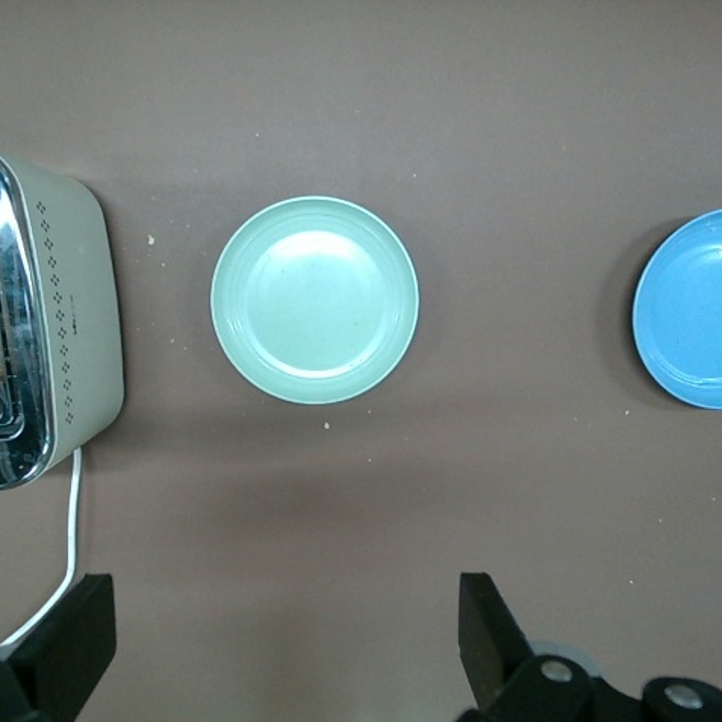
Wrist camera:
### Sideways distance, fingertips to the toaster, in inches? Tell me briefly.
Something like 7.5 inches left.

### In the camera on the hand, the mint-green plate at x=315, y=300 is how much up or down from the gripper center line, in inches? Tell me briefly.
Looks like 3.5 inches up.

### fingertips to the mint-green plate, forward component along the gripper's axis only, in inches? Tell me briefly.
I'd say 16.8 inches.

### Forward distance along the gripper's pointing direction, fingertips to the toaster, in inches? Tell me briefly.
12.7 inches in the pointing direction.

